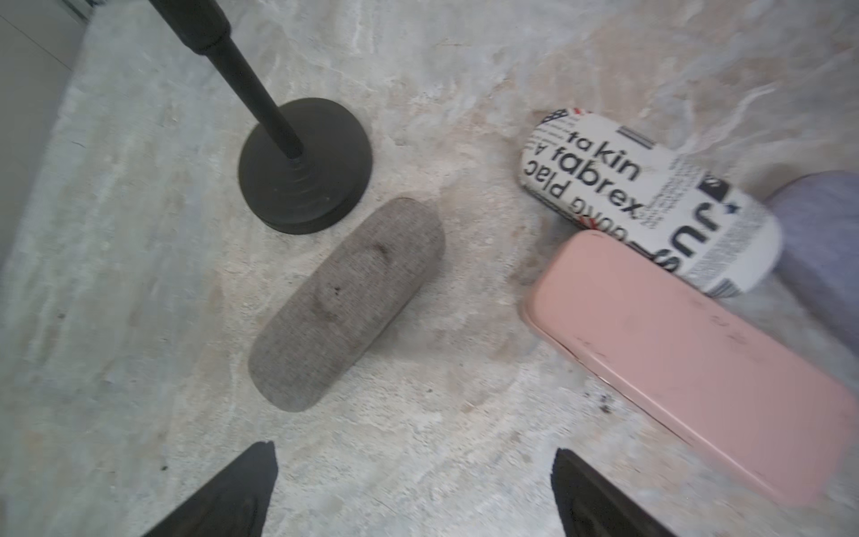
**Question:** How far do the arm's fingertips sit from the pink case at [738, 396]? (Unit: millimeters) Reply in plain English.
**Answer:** The Euclidean distance from the gripper fingertips to the pink case at [738, 396] is 183mm.

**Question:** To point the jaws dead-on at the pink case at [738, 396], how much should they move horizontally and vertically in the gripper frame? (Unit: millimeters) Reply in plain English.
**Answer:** To line the gripper up with the pink case at [738, 396] in its own frame, it should move 171mm right and 34mm down.

